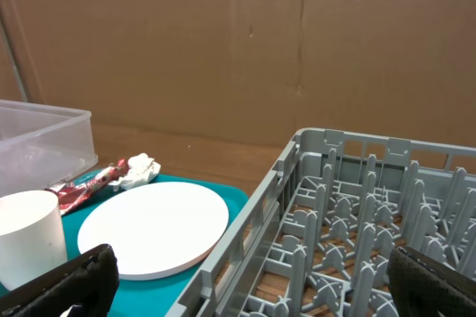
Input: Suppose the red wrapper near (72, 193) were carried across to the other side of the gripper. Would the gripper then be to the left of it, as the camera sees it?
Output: yes
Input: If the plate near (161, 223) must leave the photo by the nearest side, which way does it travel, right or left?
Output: left
